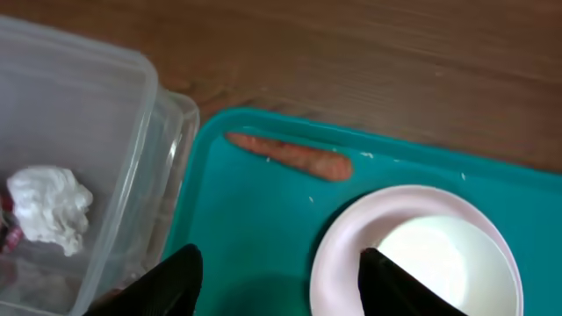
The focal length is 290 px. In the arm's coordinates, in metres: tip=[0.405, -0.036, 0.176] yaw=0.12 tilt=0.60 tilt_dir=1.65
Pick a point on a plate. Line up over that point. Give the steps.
Plate: at (364, 224)
Going straight down, the gripper lands at: (274, 221)
Gap right in the picture ~ 0.082 m
Gap up in the picture ~ -0.001 m
Picture right, in the arm's axes = (cos(yaw), sin(yaw)) = (cos(0.12), sin(0.12)) = (0.993, 0.120)
Picture up, in the arm's axes = (-sin(yaw), cos(yaw)) = (-0.120, 0.993)
Move = gap right * picture right + gap up * picture up = 0.082 * (0.993, 0.120) + (-0.001) * (-0.120, 0.993) = (0.082, 0.009) m
New position = tip + move = (0.405, -0.036) + (0.082, 0.009) = (0.487, -0.027) m
Distance to move = sqrt(0.082**2 + 0.009**2) = 0.082 m
Lined up already (within 0.02 m)? 0.082 >= 0.02, so no
